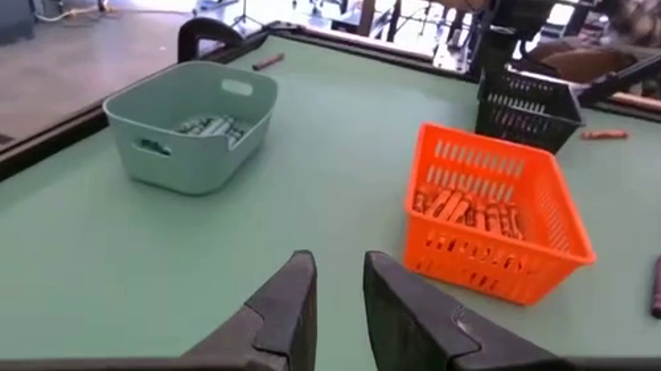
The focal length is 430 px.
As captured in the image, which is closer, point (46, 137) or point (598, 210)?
point (46, 137)

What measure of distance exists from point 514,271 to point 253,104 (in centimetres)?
28.7

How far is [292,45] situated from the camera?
2.421ft

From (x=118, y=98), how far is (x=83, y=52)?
3.014 metres

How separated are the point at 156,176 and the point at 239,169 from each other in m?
0.081

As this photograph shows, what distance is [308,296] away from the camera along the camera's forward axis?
80 millimetres

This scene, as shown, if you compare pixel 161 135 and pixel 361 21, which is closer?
pixel 161 135

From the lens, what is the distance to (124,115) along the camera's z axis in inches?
13.54

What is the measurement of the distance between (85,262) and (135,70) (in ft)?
9.036

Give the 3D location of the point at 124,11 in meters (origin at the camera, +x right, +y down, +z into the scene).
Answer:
(-1.861, -1.576, 3.763)

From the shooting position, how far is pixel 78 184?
13.18 inches

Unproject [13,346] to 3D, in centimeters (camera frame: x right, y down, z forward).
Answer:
(-17.6, 8.9, 22.0)

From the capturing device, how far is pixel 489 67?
0.666m

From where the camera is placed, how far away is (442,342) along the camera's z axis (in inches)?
2.48

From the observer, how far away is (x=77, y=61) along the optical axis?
2.651 meters

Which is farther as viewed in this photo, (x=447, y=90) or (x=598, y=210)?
(x=447, y=90)

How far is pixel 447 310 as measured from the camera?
7.4cm

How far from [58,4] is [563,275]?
4177 millimetres

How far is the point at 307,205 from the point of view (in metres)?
0.364

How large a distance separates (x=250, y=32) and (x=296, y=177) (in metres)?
0.393

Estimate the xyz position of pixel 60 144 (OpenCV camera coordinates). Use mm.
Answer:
(-235, -36, 354)

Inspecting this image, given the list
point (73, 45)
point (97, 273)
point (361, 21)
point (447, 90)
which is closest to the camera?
point (97, 273)

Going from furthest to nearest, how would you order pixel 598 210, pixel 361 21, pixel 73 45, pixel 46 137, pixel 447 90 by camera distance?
1. pixel 73 45
2. pixel 361 21
3. pixel 447 90
4. pixel 598 210
5. pixel 46 137
